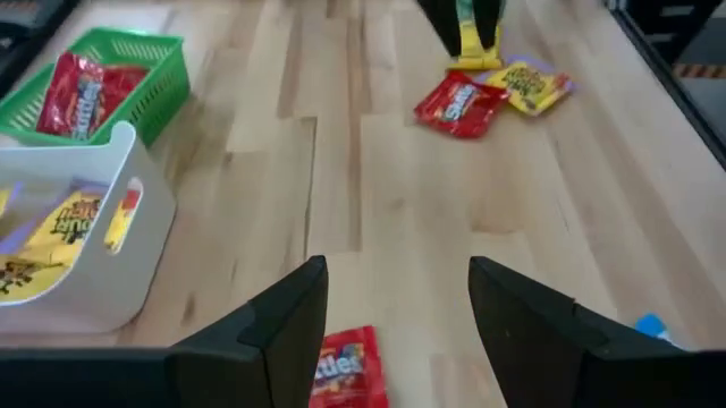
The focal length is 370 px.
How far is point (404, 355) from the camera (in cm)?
24.5
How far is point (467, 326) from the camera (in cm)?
25.4
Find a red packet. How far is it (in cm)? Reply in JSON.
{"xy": [457, 109], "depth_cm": 35.5}
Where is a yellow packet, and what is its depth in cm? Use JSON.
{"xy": [538, 86], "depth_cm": 36.6}
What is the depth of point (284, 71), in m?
0.42
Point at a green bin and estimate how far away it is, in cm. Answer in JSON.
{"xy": [109, 45], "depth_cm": 39.3}
